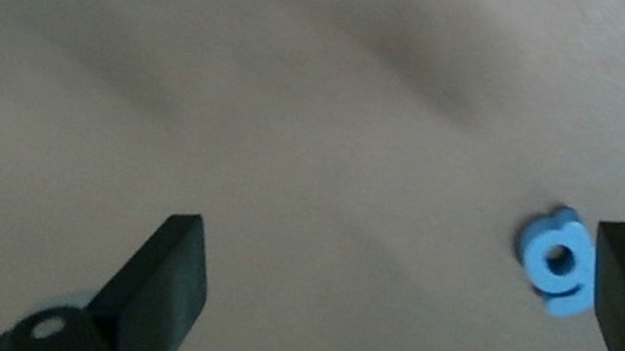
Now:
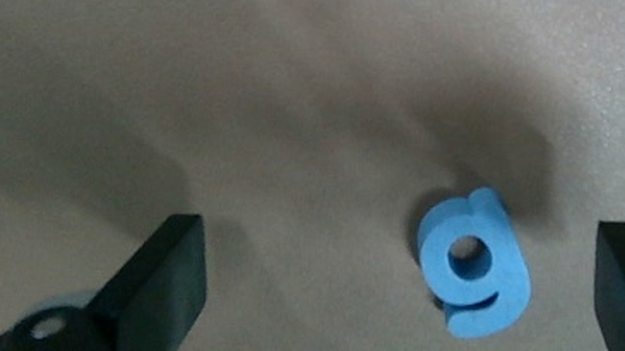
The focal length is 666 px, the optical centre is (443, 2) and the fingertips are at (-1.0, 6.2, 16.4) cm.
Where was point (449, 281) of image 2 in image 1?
[546, 277]
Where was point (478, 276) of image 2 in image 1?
[566, 272]
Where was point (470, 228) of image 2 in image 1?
[558, 239]
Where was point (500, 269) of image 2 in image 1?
[582, 267]
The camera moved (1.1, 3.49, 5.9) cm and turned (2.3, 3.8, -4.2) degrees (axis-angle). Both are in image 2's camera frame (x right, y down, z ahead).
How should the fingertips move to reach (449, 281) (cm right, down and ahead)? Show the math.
Match in image 1: (546, 277)
Lens distortion: small
Without the rotation = (546, 277) rotated by (-2.3, -3.8, 4.2) degrees = (481, 312)
Disparity in x = 481 - 449 = 32 px
Pixels from centre = 481 - 443 = 38 px
Depth = (focal length * move right - pixels from centre * move ahead) / disparity = (666 * 1.1 - 38 * 5.9) / 32 = (732.6 - 224.2) / 32 = 508.4 / 32 = 15.9 cm
Right of the camera = (x - centre x) * depth / focal length = (449 - 443) * 15.9 / 666 = 0.1 cm
Down from the camera = (y - centre y) * depth / focal length = (281 - 2) * 15.9 / 666 = 6.7 cm
Offset = (right, down, depth) - fingertips = (0.1, 6.7, 15.9) - (-1.0, 6.2, 16.4) = (1.1, 0.5, -0.5) cm
Between the fingers? yes
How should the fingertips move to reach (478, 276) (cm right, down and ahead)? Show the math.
Match in image 1: (566, 272)
Lens distortion: small
Without the rotation = (566, 272) rotated by (-2.3, -3.8, 4.2) degrees = (501, 308)
Disparity in y = 308 - 276 = 32 px
Pixels from centre = 308 - 2 = 306 px
Depth = (focal length * move down - pixels from centre * move ahead) / disparity = (666 * 3.49 - 306 * 5.9) / 32 = (2324.34 - 1805.4) / 32 = 518.94 / 32 = 16.2 cm
Right of the camera = (x - centre x) * depth / focal length = (478 - 443) * 16.2 / 666 = 0.9 cm
Down from the camera = (y - centre y) * depth / focal length = (276 - 2) * 16.2 / 666 = 6.7 cm
Offset = (right, down, depth) - fingertips = (0.9, 6.7, 16.2) - (-1.0, 6.2, 16.4) = (1.9, 0.5, -0.2) cm
Between the fingers? yes
